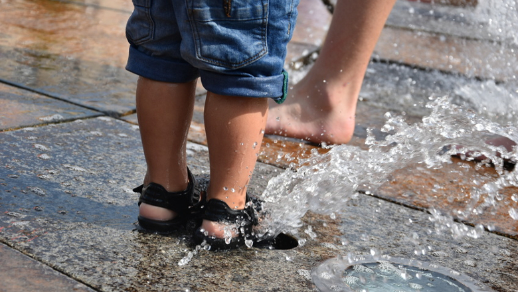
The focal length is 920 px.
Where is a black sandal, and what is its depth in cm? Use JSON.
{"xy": [169, 202], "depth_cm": 119.4}
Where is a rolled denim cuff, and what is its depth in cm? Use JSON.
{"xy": [160, 68], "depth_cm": 116.2}
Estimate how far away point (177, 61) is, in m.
1.168
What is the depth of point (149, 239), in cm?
115.7
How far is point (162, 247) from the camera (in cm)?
114.5
